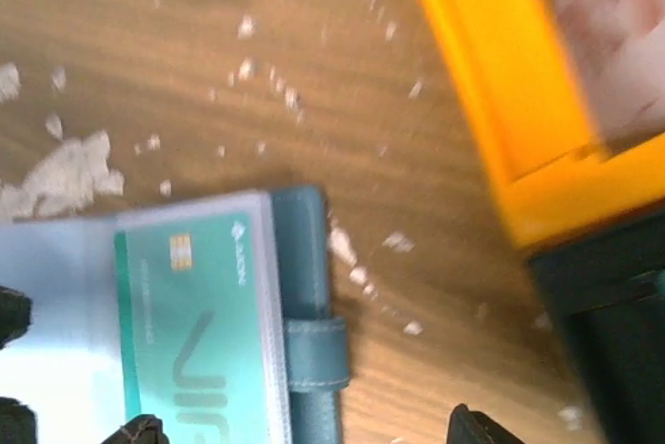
1. What gripper opening do I need for the strap at pixel <315, 344>? No need to be exact.
2 cm
2. Where along the depth axis is the teal credit card at pixel <204, 368>, counting from the camera? No need to be exact.
16 cm
